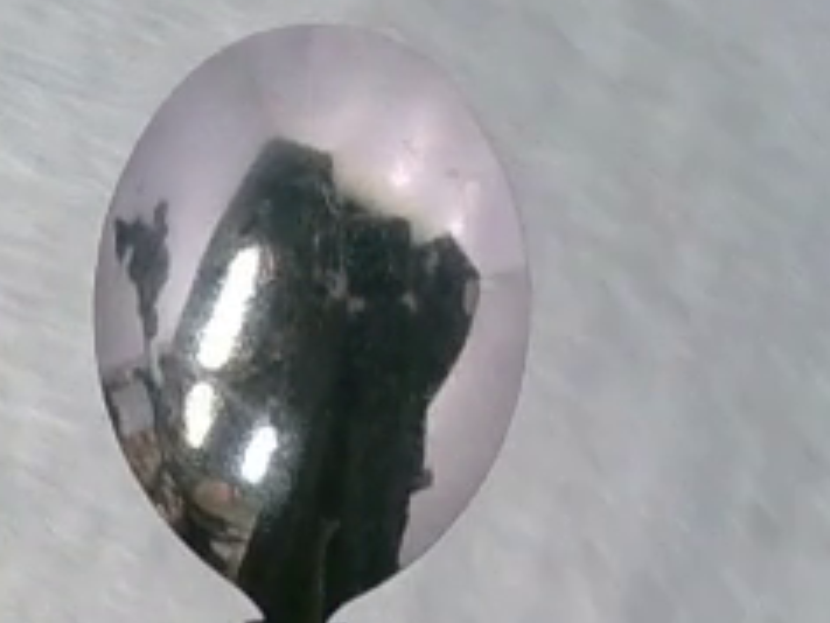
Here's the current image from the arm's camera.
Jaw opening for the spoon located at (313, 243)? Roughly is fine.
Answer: Roughly 41 mm.
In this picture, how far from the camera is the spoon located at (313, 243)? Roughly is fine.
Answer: Its depth is about 115 mm.
